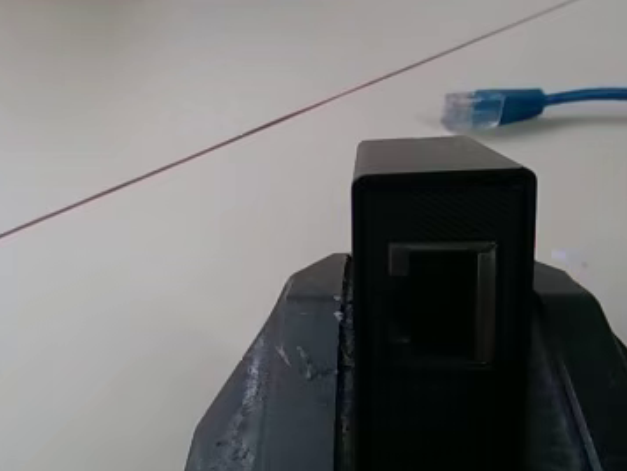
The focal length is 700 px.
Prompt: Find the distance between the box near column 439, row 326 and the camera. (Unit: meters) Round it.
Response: 0.07 m

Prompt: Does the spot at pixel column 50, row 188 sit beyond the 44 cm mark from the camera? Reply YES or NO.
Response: NO

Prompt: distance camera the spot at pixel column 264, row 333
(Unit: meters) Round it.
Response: 0.08 m

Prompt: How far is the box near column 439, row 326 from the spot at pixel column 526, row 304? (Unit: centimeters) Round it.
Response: 1 cm

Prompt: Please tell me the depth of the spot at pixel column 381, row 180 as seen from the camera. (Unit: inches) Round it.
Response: 3 in

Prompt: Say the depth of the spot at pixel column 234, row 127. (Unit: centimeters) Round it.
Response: 25 cm

